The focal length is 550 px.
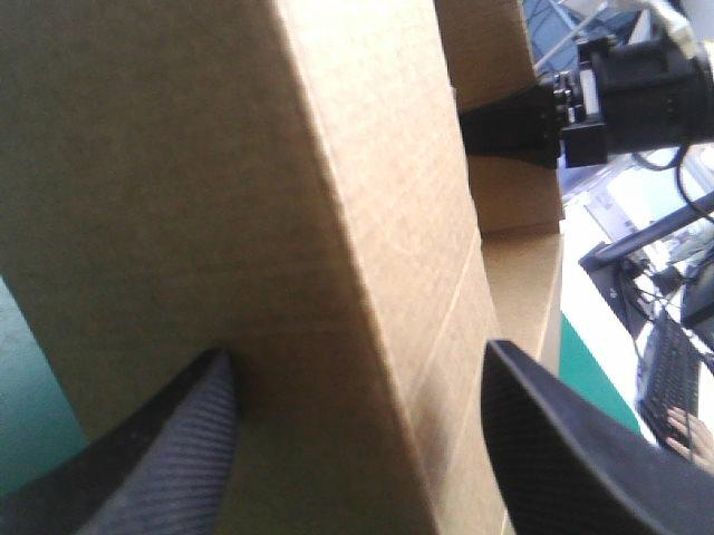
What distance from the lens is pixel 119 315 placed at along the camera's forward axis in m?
0.124

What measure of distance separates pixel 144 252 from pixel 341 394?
1.95 inches

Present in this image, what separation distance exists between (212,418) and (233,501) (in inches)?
1.77

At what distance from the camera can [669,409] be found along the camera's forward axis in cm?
72.8

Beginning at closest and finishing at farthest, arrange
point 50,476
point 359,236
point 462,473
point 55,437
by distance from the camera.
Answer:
point 50,476, point 359,236, point 462,473, point 55,437

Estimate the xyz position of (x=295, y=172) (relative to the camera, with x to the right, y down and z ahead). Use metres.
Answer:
(-0.010, -0.012, 0.094)

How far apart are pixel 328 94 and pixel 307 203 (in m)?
0.020

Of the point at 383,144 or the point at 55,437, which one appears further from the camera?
the point at 55,437

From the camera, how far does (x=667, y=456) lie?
7.5cm

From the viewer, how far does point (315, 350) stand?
107mm

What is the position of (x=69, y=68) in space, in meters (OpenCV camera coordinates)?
(-0.052, -0.032, 0.104)

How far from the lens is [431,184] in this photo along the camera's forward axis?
6.20 inches

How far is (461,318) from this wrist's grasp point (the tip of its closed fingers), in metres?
0.056

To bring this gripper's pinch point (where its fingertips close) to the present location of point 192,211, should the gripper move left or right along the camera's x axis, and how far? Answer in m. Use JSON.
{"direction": "left", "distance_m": 0.032}

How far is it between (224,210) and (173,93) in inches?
0.88

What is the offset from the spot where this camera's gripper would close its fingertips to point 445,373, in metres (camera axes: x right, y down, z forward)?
(0.022, 0.002, 0.019)

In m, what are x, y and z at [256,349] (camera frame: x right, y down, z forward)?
(-0.020, 0.022, 0.113)

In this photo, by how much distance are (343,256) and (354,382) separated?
2.6 centimetres

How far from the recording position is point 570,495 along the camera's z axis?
77 millimetres

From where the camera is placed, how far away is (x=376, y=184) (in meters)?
0.115

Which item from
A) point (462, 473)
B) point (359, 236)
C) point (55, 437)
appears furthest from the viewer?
point (55, 437)

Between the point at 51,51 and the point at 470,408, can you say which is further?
the point at 470,408

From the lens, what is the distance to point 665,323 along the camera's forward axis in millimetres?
886

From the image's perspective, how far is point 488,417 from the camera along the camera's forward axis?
0.115 m

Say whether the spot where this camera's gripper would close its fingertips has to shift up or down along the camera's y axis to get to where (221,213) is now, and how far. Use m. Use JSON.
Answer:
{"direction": "up", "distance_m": 0.037}

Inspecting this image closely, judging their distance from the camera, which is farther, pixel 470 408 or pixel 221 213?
pixel 470 408
